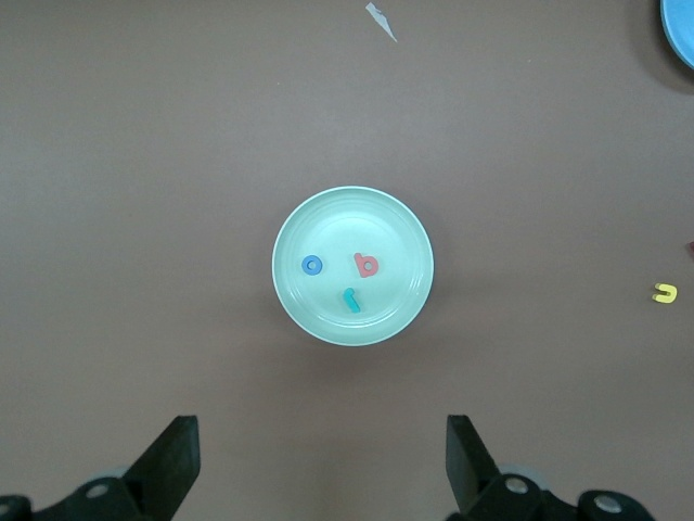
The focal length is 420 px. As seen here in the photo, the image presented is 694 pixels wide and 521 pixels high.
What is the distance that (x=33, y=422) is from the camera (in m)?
0.580

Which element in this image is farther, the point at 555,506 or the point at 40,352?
the point at 40,352

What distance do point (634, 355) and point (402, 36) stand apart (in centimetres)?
50.2

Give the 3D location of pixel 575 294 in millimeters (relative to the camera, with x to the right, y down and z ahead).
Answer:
(289, 38, 537)

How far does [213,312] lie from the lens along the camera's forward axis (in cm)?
55.2

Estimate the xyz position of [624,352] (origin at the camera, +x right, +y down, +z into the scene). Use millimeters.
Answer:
(359, 114, 547)

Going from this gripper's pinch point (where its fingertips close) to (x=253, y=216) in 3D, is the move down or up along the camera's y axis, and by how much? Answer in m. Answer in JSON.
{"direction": "up", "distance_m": 0.124}

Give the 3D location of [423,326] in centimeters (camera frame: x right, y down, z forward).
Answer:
(9.5, 7.9, 54.8)

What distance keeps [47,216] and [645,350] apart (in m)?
0.798

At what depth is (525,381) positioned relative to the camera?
1.822ft

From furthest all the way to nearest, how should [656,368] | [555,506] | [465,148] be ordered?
[656,368] > [465,148] > [555,506]

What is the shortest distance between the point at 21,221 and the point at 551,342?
707 mm

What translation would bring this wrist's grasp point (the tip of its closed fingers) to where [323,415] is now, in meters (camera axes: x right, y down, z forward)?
(-0.026, 0.140, 0.404)

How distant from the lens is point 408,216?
0.506 metres

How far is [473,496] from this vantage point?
4.53 inches

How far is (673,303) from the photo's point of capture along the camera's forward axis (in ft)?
1.758

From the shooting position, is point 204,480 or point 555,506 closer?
point 555,506

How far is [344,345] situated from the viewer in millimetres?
526

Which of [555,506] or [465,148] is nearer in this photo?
[555,506]

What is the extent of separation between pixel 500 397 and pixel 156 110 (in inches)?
22.65

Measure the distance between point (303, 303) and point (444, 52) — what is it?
34.9 centimetres

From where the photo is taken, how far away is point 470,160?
51.6 cm

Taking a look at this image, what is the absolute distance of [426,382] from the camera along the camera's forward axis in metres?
0.558

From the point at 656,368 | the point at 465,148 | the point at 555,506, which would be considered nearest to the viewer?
the point at 555,506

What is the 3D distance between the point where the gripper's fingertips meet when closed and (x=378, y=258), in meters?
0.376

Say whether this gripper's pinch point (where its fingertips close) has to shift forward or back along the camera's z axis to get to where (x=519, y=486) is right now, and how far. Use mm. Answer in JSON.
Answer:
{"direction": "back", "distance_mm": 62}

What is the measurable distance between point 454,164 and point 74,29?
0.489 meters
